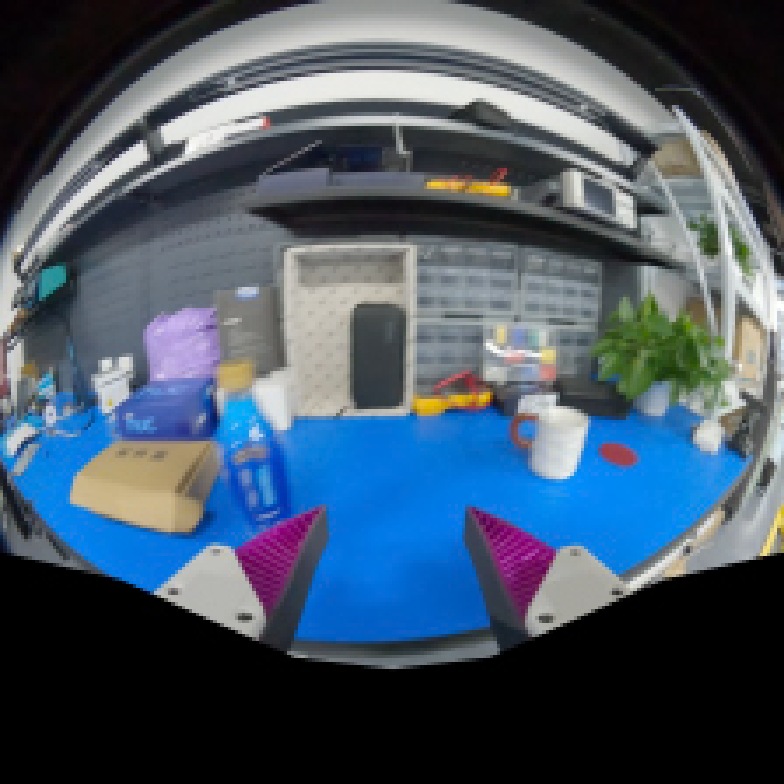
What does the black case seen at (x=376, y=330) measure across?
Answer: 3.8 in.
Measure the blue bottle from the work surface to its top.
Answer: 8.5 in.
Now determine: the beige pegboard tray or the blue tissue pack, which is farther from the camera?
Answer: The beige pegboard tray.
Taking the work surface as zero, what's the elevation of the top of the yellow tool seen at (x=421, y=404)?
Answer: 1.5 in.
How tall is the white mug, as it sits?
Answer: 3.8 in.
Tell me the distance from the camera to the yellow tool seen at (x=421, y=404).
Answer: 24.9 in.
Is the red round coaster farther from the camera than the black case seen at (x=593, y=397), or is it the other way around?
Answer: The black case.
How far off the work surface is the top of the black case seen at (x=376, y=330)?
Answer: 8.6 in.
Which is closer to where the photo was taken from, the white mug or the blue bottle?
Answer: The blue bottle.
